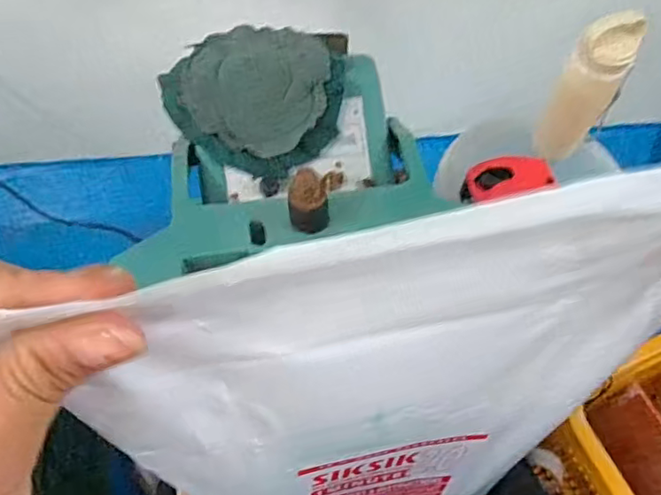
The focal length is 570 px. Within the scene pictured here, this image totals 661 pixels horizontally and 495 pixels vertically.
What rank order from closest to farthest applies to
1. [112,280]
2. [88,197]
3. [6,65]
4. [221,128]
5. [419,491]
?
[112,280], [419,491], [221,128], [6,65], [88,197]

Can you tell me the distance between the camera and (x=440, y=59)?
1297mm

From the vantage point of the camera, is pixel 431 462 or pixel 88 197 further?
pixel 88 197

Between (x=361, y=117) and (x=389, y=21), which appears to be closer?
(x=361, y=117)

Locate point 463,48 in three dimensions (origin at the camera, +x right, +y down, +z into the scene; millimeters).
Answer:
(289, -421, 1273)

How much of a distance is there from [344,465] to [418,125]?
118.7 cm

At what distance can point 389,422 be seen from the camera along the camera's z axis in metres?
0.238

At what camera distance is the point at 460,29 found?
4.115ft

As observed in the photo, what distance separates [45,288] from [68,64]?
1.280 metres

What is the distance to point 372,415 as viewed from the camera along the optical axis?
9.10 inches

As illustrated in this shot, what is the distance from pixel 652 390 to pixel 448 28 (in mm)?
830

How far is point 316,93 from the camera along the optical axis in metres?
0.531

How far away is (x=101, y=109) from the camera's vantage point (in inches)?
52.73

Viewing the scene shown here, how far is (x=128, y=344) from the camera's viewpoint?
134 mm

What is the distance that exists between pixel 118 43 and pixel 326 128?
0.884 m

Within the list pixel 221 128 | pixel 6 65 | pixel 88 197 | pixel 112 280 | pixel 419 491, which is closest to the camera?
pixel 112 280

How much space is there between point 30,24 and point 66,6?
0.079 m

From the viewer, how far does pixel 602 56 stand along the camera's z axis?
2.140ft

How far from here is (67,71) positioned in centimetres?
127.0

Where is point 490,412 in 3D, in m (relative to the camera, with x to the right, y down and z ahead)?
(0.074, 0.076, 0.254)

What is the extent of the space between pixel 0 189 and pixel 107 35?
0.406 meters

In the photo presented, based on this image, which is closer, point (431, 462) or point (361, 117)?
point (431, 462)

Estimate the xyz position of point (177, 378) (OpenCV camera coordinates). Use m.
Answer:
(-0.047, 0.041, 0.175)
